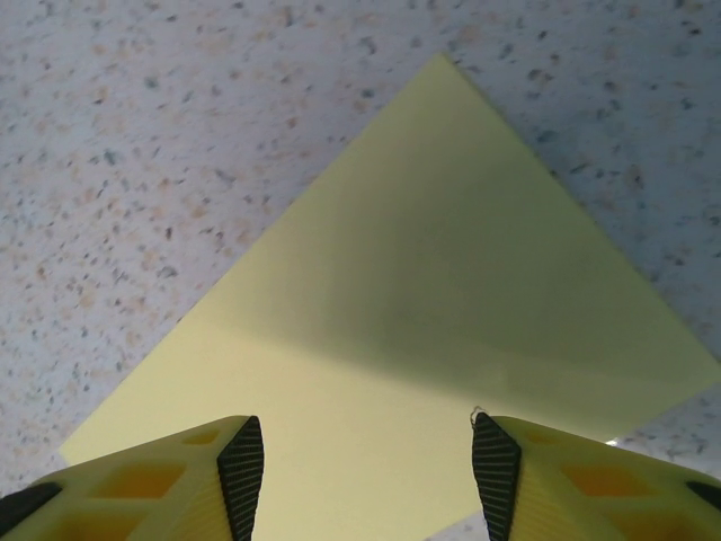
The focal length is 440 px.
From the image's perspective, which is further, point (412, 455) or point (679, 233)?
point (412, 455)

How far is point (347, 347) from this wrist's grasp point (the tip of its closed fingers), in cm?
3.2

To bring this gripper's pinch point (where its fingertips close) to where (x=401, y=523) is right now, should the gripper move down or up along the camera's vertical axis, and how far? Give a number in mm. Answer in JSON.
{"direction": "down", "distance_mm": 38}

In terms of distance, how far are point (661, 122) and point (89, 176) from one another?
15.3 centimetres

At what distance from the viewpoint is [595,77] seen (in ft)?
0.30

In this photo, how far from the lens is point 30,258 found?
15.0 centimetres

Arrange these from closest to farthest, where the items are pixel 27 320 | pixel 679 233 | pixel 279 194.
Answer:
pixel 679 233
pixel 279 194
pixel 27 320

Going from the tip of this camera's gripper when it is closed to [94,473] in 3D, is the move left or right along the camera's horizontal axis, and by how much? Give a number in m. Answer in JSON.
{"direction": "left", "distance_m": 0.042}

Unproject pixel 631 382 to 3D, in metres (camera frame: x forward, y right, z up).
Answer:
(0.101, 0.062, -0.025)

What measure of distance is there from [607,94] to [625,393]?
67mm

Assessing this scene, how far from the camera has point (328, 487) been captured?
0.13 m

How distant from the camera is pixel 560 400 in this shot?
0.351 feet

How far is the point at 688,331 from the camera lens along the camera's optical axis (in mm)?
96

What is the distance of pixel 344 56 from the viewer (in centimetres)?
10.6

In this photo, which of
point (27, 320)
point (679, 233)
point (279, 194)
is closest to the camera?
point (679, 233)

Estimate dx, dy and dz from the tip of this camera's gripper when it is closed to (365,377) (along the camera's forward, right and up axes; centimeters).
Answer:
(2.8, 0.0, 0.7)

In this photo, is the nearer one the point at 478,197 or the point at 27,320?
the point at 478,197

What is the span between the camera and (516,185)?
0.10m

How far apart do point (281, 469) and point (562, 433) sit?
9.0 cm

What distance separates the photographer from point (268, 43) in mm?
110

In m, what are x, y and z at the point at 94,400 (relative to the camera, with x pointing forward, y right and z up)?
(0.155, -0.095, -0.045)

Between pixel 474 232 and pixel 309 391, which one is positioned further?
pixel 309 391

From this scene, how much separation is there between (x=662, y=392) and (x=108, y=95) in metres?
0.17

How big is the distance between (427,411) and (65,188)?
0.13 meters

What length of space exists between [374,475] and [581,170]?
0.10 metres

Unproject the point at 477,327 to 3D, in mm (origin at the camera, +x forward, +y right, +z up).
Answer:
(109, 29, -13)

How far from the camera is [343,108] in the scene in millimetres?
108
